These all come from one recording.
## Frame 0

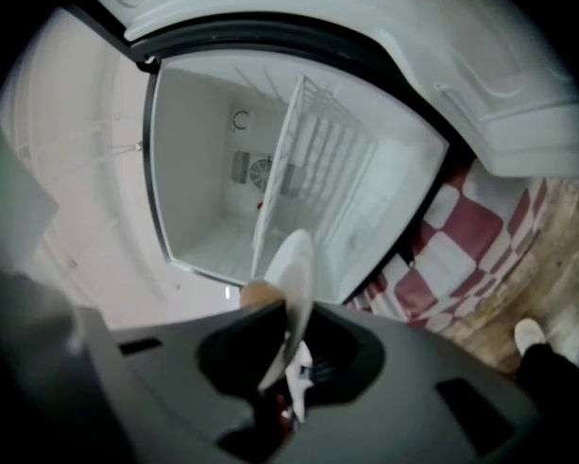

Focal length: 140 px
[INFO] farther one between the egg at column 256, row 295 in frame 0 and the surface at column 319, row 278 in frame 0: the surface at column 319, row 278 in frame 0
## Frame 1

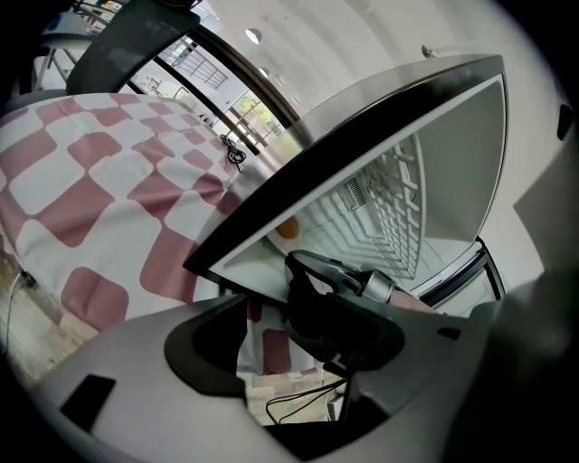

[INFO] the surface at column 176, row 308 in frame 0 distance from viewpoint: 275.0 centimetres
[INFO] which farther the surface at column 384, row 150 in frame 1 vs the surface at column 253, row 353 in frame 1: the surface at column 253, row 353 in frame 1
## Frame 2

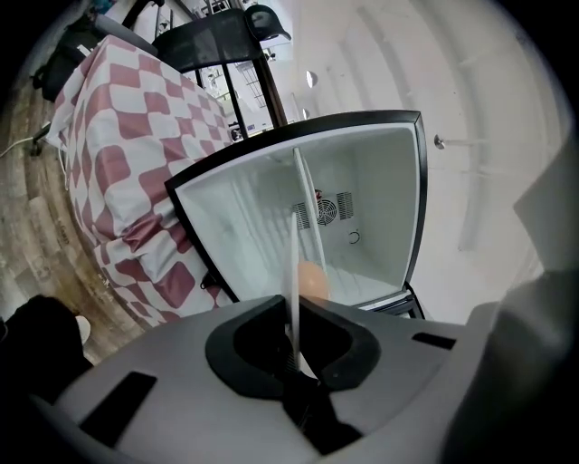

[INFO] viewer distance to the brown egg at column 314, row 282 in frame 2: 12.5 centimetres
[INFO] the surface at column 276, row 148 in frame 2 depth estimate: 16.8 centimetres
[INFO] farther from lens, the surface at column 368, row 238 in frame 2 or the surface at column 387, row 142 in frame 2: the surface at column 368, row 238 in frame 2
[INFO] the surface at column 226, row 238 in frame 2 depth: 30.6 centimetres
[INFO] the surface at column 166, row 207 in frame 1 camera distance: 15.2 centimetres
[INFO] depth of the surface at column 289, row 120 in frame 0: 14.3 centimetres
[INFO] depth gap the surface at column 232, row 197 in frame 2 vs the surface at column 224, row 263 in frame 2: 8.5 centimetres
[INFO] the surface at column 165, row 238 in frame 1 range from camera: 13.3 centimetres
